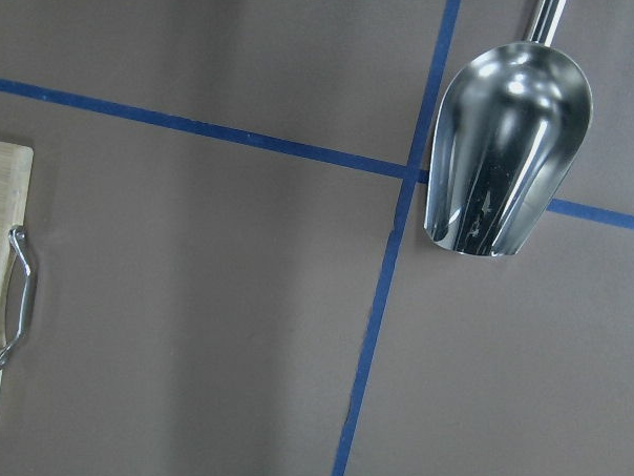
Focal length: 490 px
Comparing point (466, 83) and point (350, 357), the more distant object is point (350, 357).
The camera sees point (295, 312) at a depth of thirty-eight centimetres.
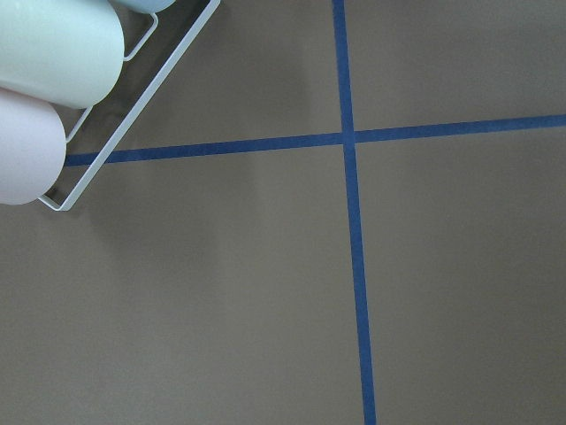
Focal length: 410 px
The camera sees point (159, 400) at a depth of thirty-four centimetres.
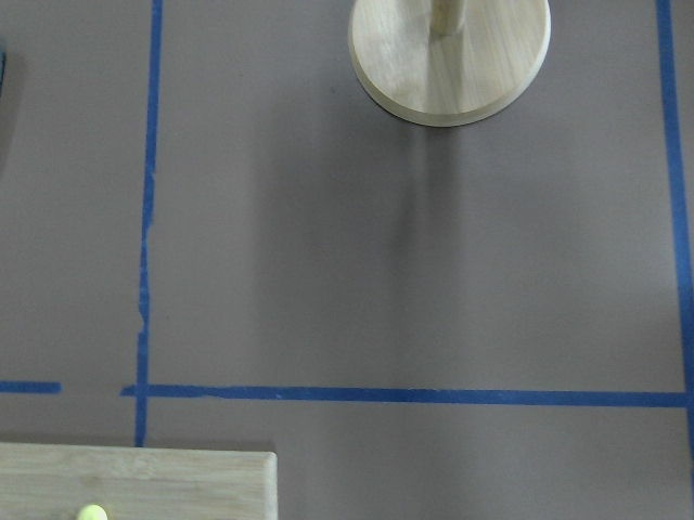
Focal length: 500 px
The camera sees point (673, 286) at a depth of thirty-five centimetres.
